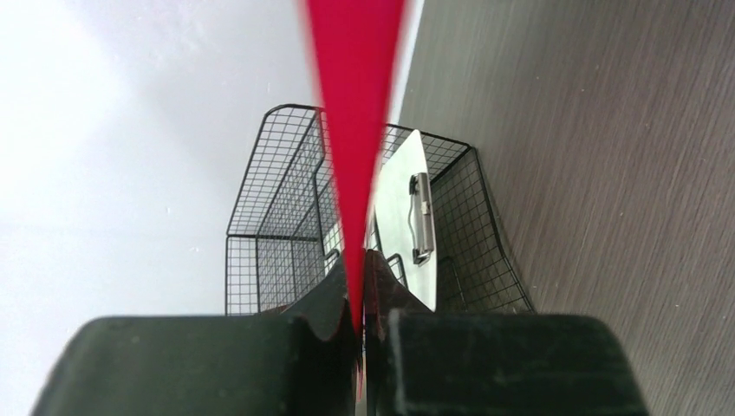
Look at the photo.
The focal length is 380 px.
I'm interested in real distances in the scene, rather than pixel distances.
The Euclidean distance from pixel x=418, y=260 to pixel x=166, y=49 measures 433 mm.
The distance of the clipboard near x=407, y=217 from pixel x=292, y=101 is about 306 mm.
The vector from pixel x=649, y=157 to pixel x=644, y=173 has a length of 13 mm.
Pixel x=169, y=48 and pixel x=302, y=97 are 190 mm apart.
